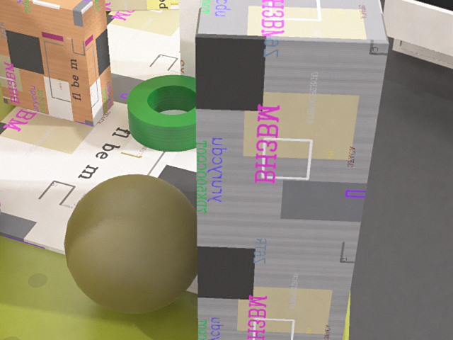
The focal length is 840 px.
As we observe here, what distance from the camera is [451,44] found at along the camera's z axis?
1762 millimetres

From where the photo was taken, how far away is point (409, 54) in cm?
202.9

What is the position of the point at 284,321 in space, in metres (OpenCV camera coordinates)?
(0.023, 0.060, 0.333)

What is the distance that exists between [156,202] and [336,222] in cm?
11.0

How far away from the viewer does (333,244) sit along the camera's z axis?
1.002ft

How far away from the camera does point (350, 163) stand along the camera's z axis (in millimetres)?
281

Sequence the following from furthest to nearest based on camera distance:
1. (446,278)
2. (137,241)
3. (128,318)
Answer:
(446,278)
(128,318)
(137,241)

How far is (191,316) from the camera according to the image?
418 mm

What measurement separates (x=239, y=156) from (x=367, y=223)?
131.6 centimetres

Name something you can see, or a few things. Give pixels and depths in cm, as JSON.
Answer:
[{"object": "ball", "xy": [132, 244], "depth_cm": 37.2}]

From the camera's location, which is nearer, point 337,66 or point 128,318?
point 337,66

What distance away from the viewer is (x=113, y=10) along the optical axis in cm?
64.8

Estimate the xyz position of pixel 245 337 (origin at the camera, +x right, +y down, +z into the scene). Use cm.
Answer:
(0.8, 6.7, 34.0)

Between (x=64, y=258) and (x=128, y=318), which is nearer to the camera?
(x=128, y=318)

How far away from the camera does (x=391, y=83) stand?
6.343 ft

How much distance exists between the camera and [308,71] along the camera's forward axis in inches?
10.21

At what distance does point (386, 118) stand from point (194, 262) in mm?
1488

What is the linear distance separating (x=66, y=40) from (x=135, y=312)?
0.18 metres
